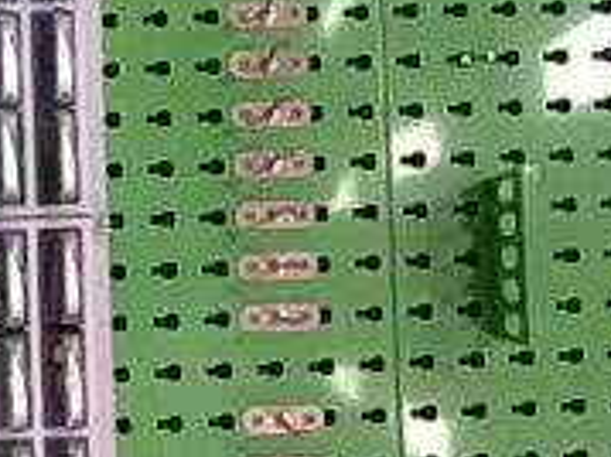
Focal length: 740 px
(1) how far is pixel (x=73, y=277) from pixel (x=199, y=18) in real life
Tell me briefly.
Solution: The vector from pixel (x=199, y=18) to pixel (x=73, y=277) has a length of 32.4 centimeters.
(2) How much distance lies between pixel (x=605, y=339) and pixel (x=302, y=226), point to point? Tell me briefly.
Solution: In the real scene, pixel (x=605, y=339) and pixel (x=302, y=226) are separated by 31.9 centimeters, point to point.
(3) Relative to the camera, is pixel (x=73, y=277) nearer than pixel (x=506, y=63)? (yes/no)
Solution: yes
